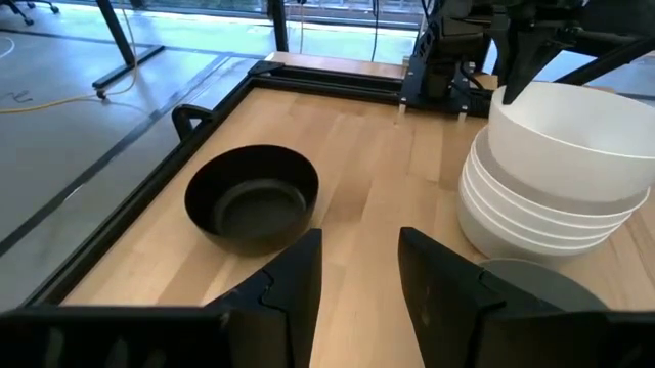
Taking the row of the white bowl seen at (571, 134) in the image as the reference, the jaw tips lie below it.
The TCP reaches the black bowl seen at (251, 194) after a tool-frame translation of 121 mm to the left, 111 mm down and 332 mm forward.
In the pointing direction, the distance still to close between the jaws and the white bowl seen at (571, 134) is 258 mm.
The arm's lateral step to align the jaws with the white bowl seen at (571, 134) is 250 mm to the right.
